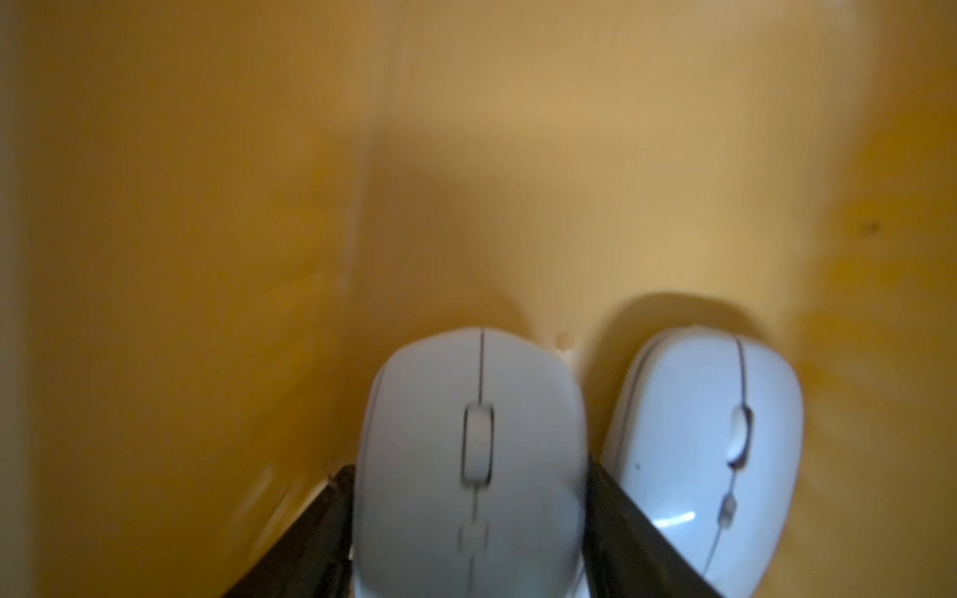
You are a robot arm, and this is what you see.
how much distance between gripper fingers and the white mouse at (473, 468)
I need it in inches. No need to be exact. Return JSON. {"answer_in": 1}
